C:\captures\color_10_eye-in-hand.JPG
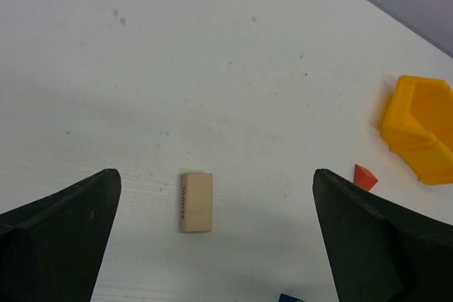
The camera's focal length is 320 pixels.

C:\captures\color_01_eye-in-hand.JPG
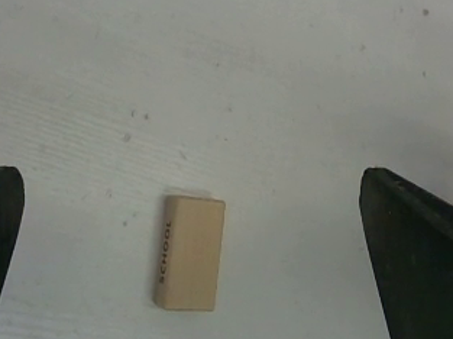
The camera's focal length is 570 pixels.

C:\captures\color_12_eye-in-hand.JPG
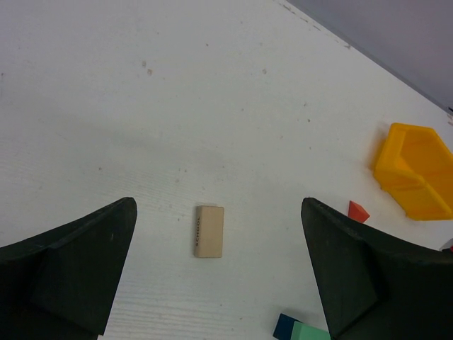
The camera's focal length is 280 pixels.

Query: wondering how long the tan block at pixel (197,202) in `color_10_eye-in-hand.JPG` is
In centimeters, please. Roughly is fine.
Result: Physically, the tan block at pixel (197,202) in `color_10_eye-in-hand.JPG` is about 6 cm in length.
